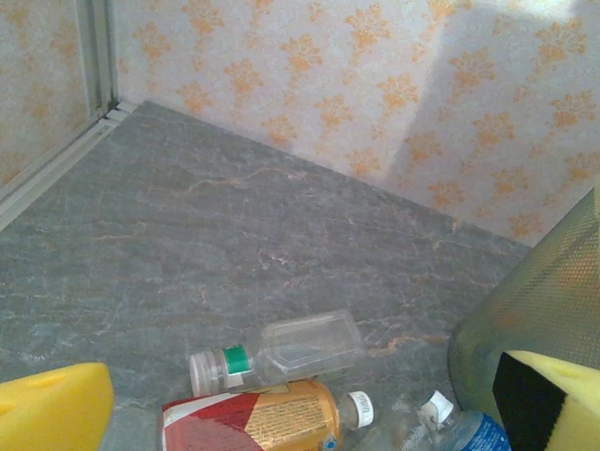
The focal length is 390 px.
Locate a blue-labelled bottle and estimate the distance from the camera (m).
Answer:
(471,441), 0.347 m

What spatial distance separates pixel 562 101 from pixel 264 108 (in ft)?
1.327

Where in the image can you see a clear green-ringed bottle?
(281,351)

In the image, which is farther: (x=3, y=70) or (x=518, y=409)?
(x=3, y=70)

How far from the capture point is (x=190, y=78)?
0.592m

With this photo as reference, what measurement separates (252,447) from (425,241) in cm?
40.7

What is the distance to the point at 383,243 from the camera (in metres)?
0.565

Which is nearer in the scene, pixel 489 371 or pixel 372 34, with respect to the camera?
pixel 489 371

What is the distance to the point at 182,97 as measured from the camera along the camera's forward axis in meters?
0.618

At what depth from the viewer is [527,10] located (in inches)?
17.49

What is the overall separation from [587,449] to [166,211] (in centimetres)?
48.3

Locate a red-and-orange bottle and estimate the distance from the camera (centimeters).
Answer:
(251,421), 29.6 centimeters

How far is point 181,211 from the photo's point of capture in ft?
1.641

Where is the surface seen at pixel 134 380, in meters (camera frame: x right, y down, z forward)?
(-0.151, 0.142, 0.353)

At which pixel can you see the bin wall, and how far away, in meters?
(540, 317), 0.338 meters

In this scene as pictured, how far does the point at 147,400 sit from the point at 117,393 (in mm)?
27

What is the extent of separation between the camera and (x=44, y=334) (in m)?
0.357

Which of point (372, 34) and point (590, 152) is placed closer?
point (372, 34)

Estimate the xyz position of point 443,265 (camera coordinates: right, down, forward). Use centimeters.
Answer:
(20.9, 5.8, 57.0)

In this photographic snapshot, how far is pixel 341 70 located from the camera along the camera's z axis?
536 mm

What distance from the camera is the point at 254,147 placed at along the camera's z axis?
0.627m
